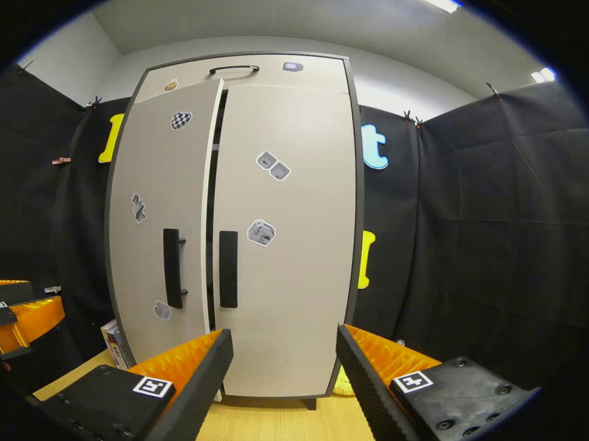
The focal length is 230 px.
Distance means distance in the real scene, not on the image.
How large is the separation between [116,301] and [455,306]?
131.5cm

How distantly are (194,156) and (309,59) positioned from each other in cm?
40.8

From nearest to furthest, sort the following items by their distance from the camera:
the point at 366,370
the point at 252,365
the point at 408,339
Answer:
the point at 366,370 → the point at 252,365 → the point at 408,339

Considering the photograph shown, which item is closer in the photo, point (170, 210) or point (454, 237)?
point (170, 210)

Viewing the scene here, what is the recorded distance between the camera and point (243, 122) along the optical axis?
38.6cm

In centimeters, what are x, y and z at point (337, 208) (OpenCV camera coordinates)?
(7.9, -2.4, 41.0)

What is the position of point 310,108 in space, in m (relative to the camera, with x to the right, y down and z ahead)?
(0.037, -0.258, 0.410)

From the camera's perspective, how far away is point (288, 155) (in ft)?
1.30

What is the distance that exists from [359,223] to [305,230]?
0.11 meters

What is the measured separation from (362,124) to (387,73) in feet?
2.29

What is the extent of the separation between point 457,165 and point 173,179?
1.23 m

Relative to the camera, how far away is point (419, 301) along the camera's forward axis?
1074 millimetres

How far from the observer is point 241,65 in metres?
0.39

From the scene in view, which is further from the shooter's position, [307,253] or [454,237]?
[454,237]

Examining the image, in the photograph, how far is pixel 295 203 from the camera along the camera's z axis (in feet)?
1.30

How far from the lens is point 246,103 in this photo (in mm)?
389

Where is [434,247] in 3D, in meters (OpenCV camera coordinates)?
(0.768, 0.157, 1.064)

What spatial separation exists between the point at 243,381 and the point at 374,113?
1544 mm

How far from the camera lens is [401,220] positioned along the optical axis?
118.3 cm

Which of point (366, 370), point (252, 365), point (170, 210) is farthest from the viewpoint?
point (252, 365)

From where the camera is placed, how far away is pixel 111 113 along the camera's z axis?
792mm

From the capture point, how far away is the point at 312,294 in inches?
15.71

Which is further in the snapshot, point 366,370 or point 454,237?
point 454,237
